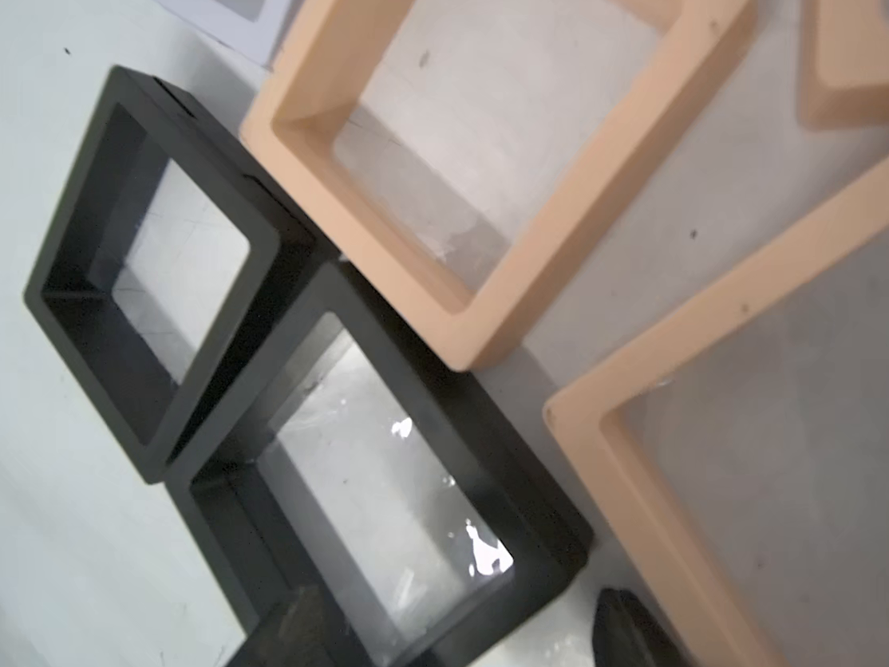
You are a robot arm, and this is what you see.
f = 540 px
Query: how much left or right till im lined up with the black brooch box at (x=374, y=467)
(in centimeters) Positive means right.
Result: -2.0
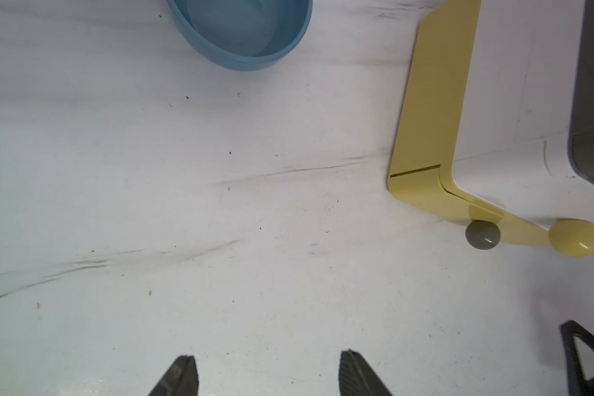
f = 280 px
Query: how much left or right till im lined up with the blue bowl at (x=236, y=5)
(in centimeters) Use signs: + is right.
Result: -1.9
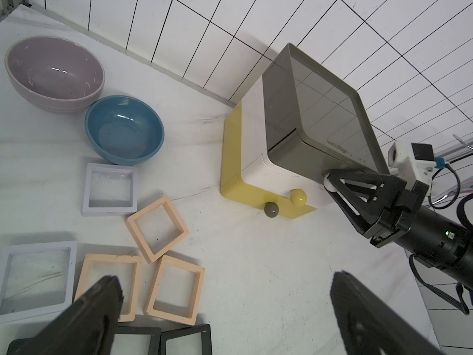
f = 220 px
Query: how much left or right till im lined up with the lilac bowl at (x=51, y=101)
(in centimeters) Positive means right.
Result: -22.5
